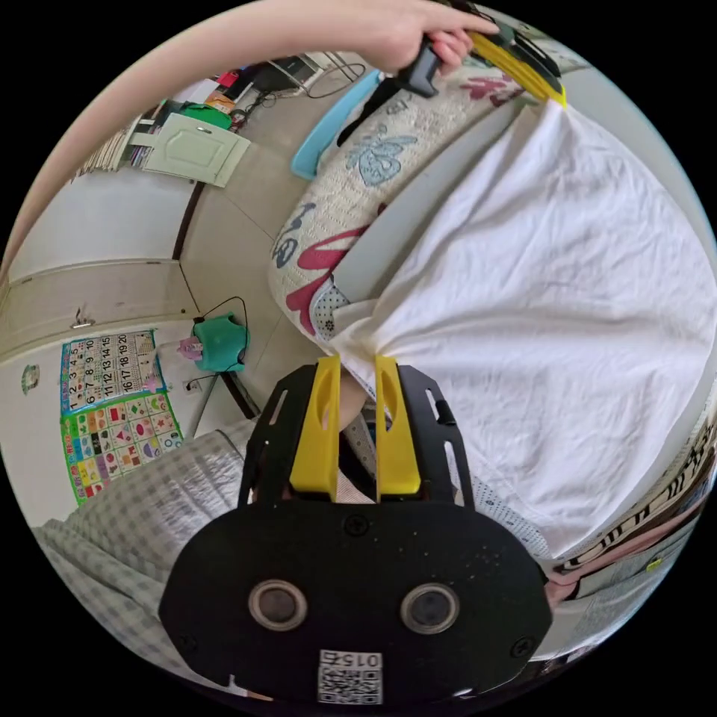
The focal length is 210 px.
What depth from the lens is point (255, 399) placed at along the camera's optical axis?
1.15 meters

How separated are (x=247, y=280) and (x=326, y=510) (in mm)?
1226

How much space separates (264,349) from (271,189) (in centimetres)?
85.4

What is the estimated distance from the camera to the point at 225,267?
1.08m

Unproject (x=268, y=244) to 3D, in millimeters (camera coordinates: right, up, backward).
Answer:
(-452, 595, -875)

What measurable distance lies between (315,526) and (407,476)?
0.03 m

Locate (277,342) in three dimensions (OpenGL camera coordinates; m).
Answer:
(-0.401, 0.114, -0.962)

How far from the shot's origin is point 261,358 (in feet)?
3.42

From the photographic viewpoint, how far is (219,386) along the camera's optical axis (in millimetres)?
1057

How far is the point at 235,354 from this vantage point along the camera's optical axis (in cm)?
102.6

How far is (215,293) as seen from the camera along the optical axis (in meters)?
1.17

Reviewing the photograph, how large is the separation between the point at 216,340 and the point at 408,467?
1163mm

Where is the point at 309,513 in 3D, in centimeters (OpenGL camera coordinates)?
(-1.4, -3.9, -4.7)

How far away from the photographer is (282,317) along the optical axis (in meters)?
0.92

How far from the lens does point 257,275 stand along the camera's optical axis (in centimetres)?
94.5

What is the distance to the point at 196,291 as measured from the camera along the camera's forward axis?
132.2cm
